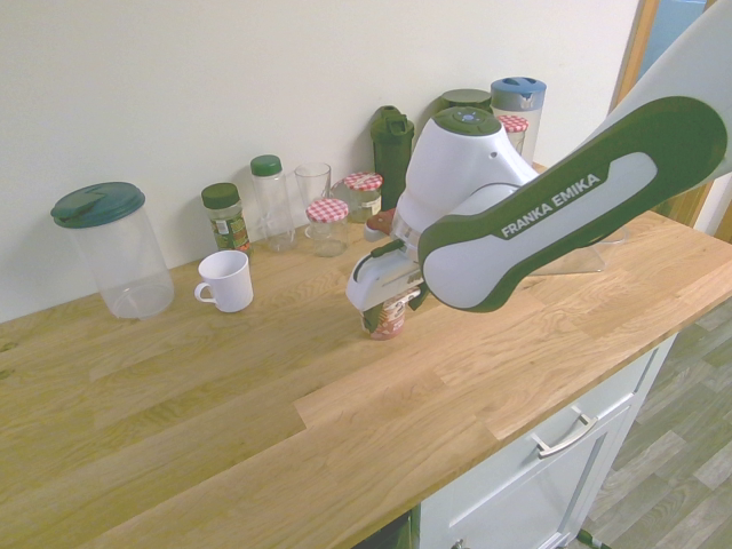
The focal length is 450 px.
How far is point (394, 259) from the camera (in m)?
0.56
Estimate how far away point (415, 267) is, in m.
0.60
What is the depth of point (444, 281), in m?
0.41
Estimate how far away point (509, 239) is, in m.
0.37
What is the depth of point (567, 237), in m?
0.34
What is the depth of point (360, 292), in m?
0.56
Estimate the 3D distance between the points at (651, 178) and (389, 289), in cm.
34.5
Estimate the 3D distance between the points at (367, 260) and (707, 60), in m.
0.35
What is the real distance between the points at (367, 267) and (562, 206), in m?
0.26
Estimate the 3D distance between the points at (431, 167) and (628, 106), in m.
0.20
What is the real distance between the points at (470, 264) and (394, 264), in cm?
17.0
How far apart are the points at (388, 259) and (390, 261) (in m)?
0.004
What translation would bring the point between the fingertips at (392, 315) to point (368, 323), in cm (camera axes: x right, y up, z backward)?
-3.8, -0.9, 3.2
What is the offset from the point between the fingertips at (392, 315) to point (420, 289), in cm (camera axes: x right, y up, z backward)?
4.2, 4.0, 1.5
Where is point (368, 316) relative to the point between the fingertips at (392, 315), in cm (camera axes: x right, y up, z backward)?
-3.8, 0.3, 4.8
